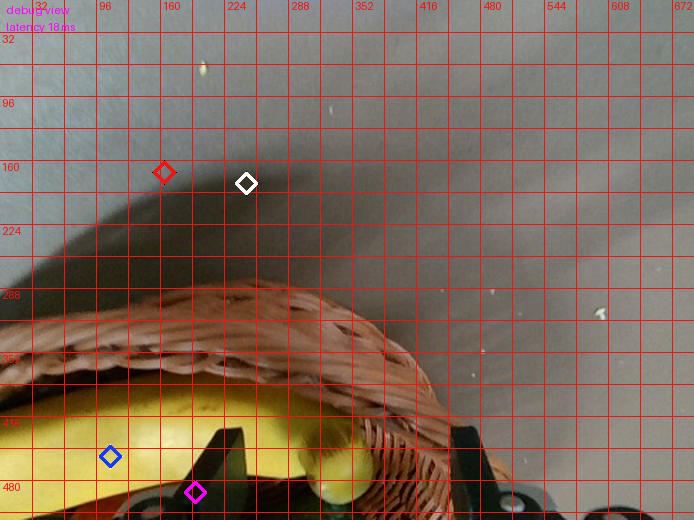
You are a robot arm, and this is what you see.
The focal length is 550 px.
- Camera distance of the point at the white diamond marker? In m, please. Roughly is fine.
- around 0.19 m
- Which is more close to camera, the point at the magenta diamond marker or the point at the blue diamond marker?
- the point at the magenta diamond marker
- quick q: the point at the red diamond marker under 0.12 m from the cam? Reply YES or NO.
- NO
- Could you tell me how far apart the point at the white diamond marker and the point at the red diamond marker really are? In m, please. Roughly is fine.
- around 0.03 m
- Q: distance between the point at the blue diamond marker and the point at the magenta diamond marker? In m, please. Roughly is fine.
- around 0.09 m
